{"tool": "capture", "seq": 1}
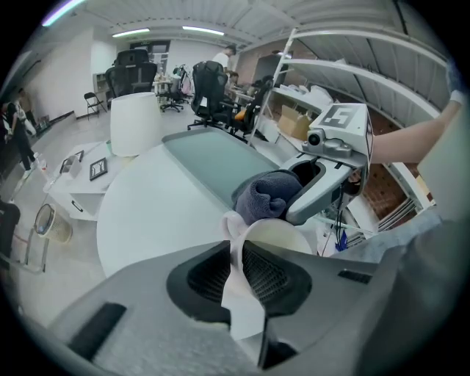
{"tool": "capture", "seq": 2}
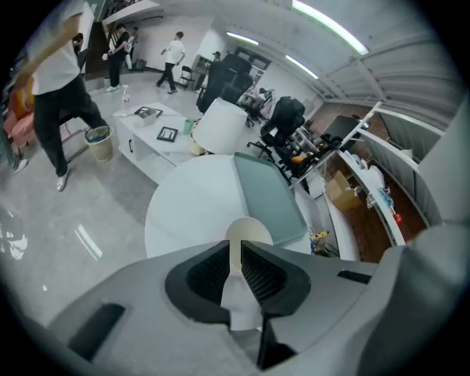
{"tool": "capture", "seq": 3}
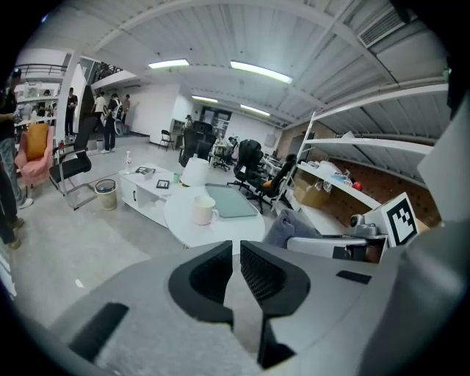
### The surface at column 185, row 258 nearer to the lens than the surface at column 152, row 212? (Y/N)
Y

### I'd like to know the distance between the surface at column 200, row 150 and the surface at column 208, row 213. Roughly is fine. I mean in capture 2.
The segment joining the surface at column 200, row 150 and the surface at column 208, row 213 has a length of 49 cm.

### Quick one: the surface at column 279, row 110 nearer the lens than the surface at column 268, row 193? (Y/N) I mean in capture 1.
N

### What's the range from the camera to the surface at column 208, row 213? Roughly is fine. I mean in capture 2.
Seen from the camera, the surface at column 208, row 213 lies at a depth of 24 cm.

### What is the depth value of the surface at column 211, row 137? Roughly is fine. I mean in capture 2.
From where the picture was taken, the surface at column 211, row 137 is about 39 cm away.

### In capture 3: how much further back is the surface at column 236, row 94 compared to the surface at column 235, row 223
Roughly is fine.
With the surface at column 235, row 223 set to zero depth, the surface at column 236, row 94 sits at 309 cm.

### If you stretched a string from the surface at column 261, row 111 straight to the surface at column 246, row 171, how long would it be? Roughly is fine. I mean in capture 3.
Taking depth into account, the surface at column 261, row 111 and the surface at column 246, row 171 are 335 cm apart.

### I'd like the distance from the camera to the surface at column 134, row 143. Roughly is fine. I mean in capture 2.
Along the camera's viewing axis, the surface at column 134, row 143 is 62 cm out.

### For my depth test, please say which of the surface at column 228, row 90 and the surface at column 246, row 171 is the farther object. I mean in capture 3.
Measured from the camera, the farther of the surface at column 228, row 90 and the surface at column 246, row 171 is the surface at column 228, row 90.

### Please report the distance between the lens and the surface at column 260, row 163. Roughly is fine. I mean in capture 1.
From where the picture was taken, the surface at column 260, row 163 is about 35 cm away.

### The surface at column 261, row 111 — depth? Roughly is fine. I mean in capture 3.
The distance between the lens and the surface at column 261, row 111 is 392 cm.

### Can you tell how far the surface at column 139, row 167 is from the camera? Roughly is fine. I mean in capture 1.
The surface at column 139, row 167 sits 21 cm from the camera.

